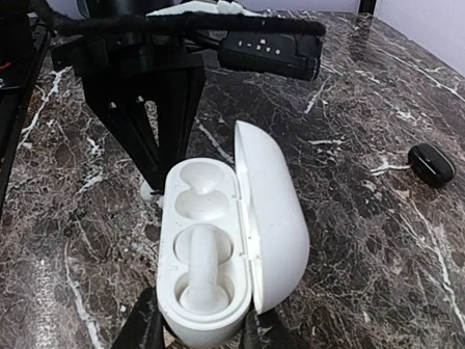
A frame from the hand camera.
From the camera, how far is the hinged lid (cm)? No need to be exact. 8 cm
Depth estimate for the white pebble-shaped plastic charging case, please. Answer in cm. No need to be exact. 9 cm
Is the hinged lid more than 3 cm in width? Nope
